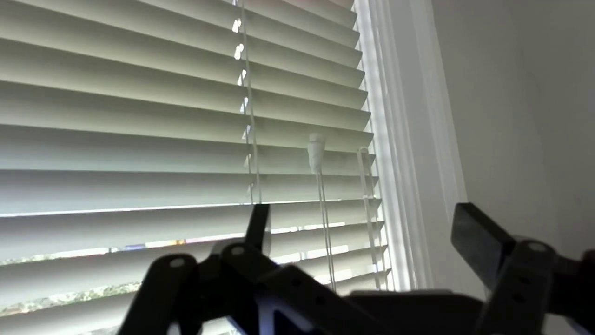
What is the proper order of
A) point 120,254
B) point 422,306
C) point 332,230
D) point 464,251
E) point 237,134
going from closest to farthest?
point 422,306
point 464,251
point 120,254
point 237,134
point 332,230

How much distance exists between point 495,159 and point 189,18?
1.410ft

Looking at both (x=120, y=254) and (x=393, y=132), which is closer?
(x=120, y=254)

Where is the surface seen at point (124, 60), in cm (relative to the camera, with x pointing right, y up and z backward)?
(-9.9, 6.2, -19.4)

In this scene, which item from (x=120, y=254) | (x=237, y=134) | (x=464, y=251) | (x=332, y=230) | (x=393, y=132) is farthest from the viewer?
(x=393, y=132)

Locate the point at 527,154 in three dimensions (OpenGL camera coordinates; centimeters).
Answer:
(35.8, 2.4, -53.7)

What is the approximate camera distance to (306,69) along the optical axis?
0.931 feet

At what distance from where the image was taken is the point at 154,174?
194 mm

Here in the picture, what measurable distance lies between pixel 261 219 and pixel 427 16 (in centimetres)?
33.8

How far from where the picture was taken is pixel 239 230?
0.744 feet

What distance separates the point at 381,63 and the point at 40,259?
295 mm

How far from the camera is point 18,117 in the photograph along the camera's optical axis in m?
0.160

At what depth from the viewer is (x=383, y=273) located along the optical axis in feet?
0.959

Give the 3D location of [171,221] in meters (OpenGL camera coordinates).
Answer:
(-0.074, -0.030, -0.197)

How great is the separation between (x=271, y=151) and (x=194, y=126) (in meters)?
0.058

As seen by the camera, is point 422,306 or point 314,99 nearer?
point 422,306

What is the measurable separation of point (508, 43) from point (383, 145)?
427 millimetres

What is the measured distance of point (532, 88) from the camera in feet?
1.921

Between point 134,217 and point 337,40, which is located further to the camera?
point 337,40

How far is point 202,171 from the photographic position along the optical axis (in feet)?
0.699

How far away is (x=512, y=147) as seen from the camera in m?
0.510

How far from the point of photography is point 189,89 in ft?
0.708

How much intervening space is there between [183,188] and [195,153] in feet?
0.075
